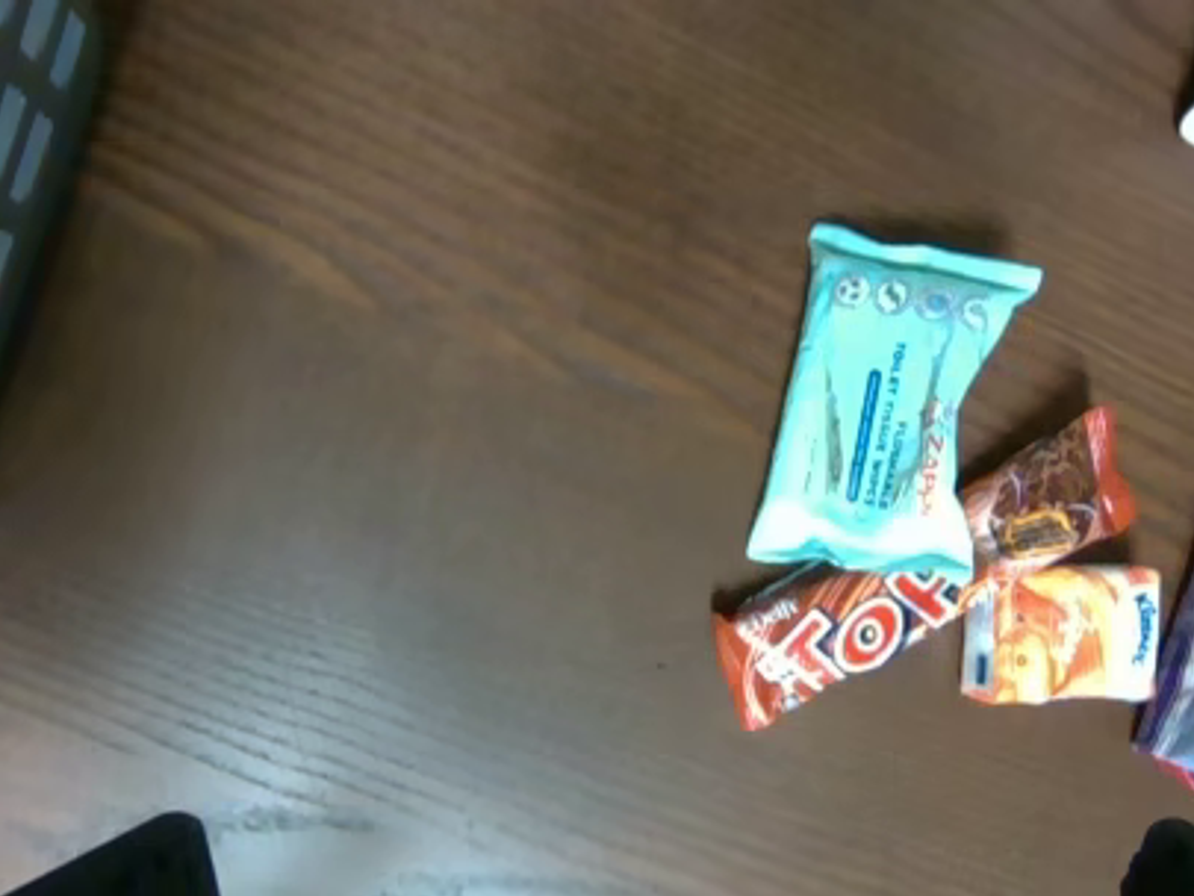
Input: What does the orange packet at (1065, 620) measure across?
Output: The orange packet at (1065, 620): about 5 cm.
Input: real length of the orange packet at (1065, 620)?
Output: Around 7 cm long.
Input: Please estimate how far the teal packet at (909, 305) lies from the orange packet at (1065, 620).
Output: It's about 14 cm.
